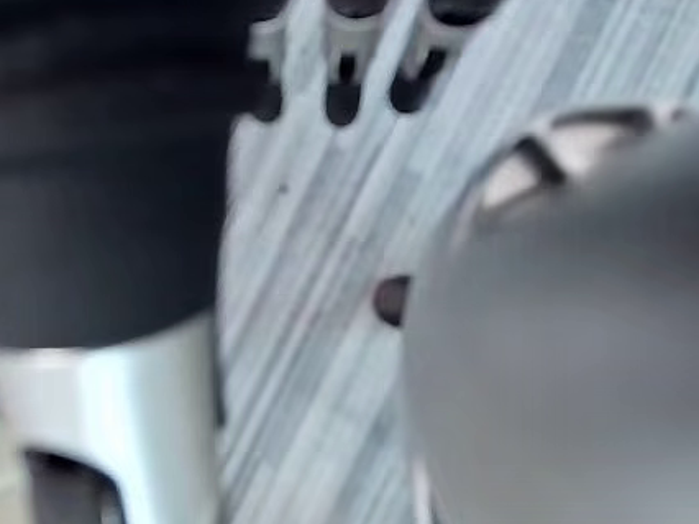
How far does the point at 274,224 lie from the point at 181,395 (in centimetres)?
58.5

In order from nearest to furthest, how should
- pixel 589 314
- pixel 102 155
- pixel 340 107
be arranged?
pixel 102 155 < pixel 589 314 < pixel 340 107

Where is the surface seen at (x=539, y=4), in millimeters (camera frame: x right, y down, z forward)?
(214, -298, 594)

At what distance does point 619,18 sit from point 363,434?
1.771 feet

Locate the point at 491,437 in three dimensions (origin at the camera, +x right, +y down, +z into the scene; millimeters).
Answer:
(23, 29, 89)

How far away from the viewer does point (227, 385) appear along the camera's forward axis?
0.630 meters

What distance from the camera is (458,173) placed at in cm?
59.3

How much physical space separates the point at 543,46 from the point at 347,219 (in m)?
0.293

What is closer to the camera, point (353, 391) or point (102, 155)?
point (102, 155)

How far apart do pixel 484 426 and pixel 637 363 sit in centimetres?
3.6

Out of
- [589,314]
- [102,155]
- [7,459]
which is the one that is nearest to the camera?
[102,155]

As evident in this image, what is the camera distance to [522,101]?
588 millimetres

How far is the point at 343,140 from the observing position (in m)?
0.624

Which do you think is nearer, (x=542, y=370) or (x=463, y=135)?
(x=542, y=370)

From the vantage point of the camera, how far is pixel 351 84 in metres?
0.188

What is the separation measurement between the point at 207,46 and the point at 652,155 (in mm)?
69

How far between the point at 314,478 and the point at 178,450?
584 millimetres

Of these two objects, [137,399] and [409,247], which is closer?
[137,399]

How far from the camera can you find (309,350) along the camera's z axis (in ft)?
2.002

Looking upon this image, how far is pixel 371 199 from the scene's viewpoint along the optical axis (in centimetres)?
61.1

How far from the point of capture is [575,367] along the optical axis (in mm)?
72

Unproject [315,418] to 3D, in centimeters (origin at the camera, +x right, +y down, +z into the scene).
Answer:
(-4.3, 18.5, 60.2)

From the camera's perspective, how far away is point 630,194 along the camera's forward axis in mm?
74
